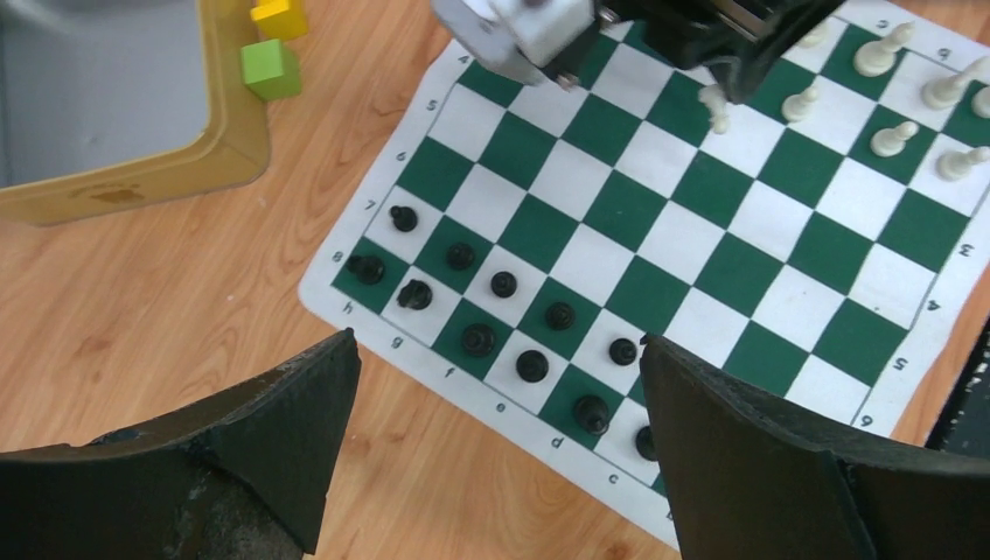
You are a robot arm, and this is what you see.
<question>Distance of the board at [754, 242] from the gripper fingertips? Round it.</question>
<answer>About 21 centimeters from the board at [754, 242].</answer>
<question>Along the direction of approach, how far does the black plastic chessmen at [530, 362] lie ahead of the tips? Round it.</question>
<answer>Something like 7 centimeters.</answer>
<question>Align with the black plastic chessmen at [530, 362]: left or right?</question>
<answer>The black plastic chessmen at [530, 362]? right.</answer>
